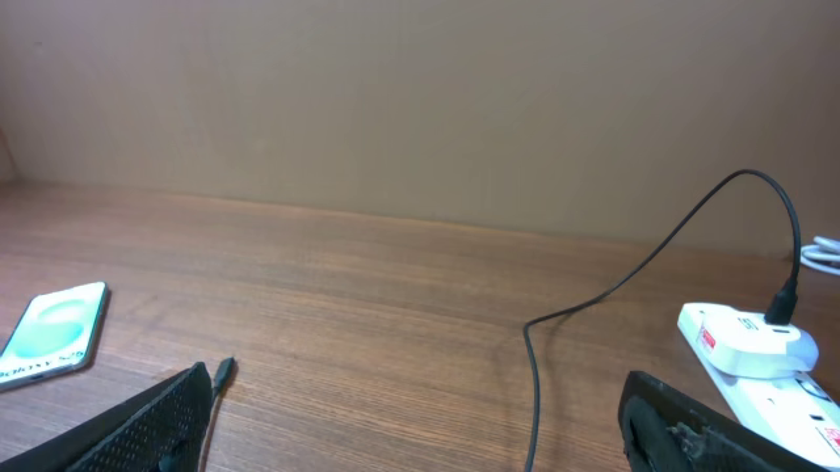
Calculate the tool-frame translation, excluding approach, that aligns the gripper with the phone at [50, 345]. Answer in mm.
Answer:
left: 331, then down: 177
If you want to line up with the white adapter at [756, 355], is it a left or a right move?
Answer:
right
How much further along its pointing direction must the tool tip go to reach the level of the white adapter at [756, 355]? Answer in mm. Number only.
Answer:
171
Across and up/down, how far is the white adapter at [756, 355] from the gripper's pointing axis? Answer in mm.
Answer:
right: 246, then down: 135
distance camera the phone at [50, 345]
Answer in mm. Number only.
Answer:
380
